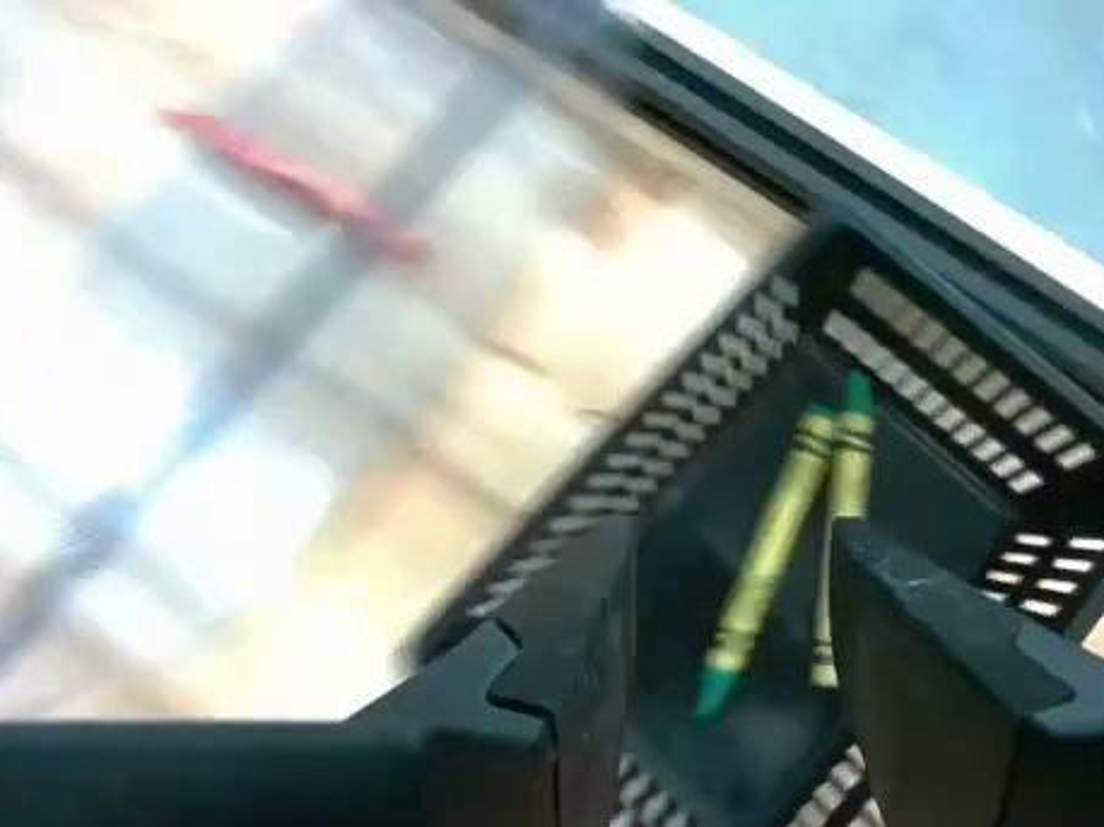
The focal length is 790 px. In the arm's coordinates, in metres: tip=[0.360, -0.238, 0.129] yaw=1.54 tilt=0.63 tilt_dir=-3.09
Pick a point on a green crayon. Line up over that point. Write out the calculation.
Green crayon: pixel (770, 550)
Spot straight below the gripper: (733, 609)
Offset right in the picture ~ 0.011 m
Offset up in the picture ~ 0.016 m
Picture right, in the arm's axes = (cos(yaw), sin(yaw)) = (cos(1.54), sin(1.54)) = (0.031, 1.000)
Picture up, in the arm's axes = (-sin(yaw), cos(yaw)) = (-1.000, 0.031)
Move = offset right * picture right + offset up * picture up = 0.011 * (0.031, 1.000) + 0.016 * (-1.000, 0.031) = (-0.016, 0.011) m
New position = tip + move = (0.360, -0.238) + (-0.016, 0.011) = (0.344, -0.227) m
Length of the move = sqrt((-0.016)**2 + 0.011**2) = 0.019 m
Lined up to begin with (within 0.02 m)? 0.019 < 0.02, so yes
